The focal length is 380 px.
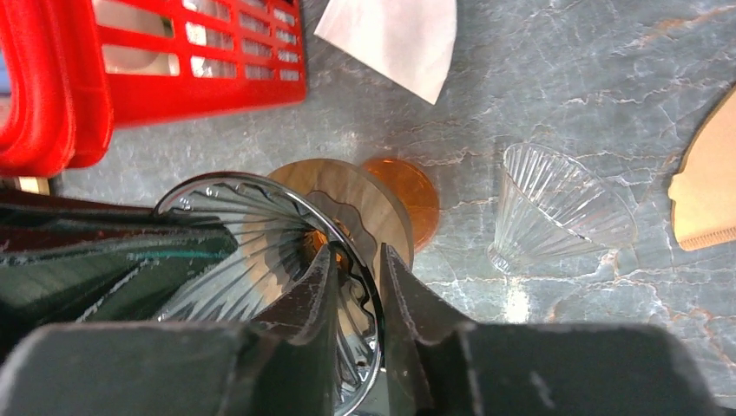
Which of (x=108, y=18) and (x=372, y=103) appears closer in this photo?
(x=108, y=18)

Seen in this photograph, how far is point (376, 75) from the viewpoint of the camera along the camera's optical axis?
310 mm

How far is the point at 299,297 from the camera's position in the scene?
9.1 cm

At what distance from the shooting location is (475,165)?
30.2cm

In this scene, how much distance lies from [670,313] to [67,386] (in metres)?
0.36

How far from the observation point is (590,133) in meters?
0.27

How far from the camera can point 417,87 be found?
0.30m

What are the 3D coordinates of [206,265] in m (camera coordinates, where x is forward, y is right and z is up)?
(0.165, -0.071, -0.025)

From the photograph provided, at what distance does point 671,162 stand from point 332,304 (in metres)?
0.29

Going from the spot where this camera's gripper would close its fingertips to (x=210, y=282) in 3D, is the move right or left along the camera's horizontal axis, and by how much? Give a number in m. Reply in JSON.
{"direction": "left", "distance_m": 0.070}

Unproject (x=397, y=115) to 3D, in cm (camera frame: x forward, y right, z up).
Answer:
(31.2, 2.6, 7.8)

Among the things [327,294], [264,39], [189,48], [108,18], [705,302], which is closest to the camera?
[327,294]

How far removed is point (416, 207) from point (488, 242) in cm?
7.2

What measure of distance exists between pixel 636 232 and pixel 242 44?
1.000 feet

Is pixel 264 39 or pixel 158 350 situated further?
pixel 264 39

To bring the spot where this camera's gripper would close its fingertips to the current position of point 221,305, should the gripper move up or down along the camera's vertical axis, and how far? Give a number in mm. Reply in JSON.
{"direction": "down", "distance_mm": 30}

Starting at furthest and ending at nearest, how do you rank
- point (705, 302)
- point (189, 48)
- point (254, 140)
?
point (254, 140) → point (705, 302) → point (189, 48)

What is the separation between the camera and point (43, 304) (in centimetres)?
12.4

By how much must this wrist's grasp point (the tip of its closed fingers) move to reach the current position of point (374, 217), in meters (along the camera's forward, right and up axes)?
(0.033, 0.006, 0.013)

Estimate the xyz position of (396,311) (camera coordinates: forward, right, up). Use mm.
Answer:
(85, 7, -23)

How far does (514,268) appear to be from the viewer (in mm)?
310

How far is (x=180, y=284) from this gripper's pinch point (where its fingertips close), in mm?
80

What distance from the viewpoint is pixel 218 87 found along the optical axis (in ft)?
0.65

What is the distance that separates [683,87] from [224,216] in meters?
0.30

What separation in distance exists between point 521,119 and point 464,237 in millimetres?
105

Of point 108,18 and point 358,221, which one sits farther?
point 358,221

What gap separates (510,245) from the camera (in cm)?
30.7
